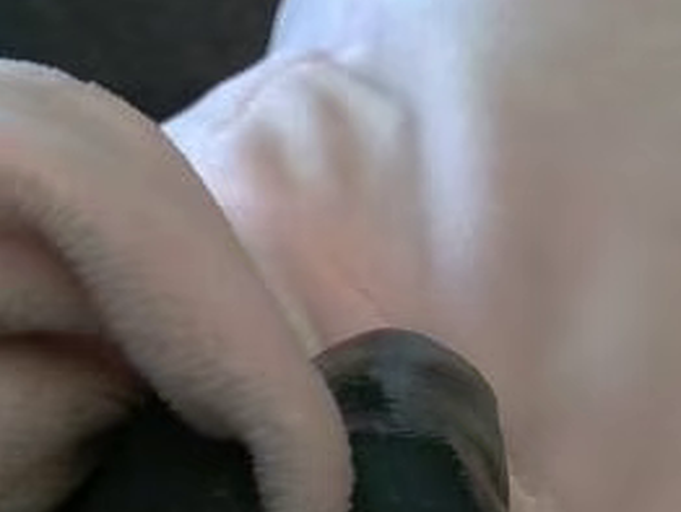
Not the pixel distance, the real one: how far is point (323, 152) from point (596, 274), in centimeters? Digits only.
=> 4
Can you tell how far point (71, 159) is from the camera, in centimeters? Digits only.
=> 7
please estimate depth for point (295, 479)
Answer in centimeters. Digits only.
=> 6
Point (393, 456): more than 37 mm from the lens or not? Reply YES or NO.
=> YES.
